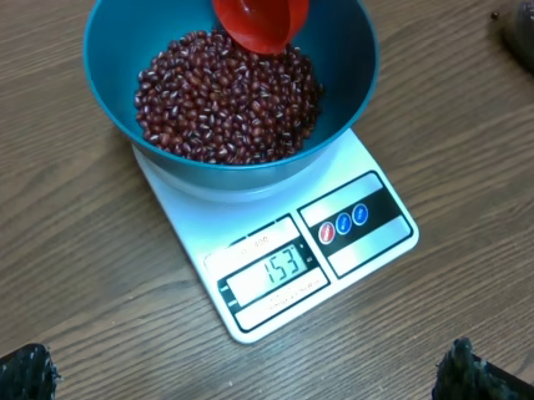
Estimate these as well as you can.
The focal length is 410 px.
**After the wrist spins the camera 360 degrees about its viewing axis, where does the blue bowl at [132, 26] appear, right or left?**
left

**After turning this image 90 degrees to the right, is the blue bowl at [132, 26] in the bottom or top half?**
top

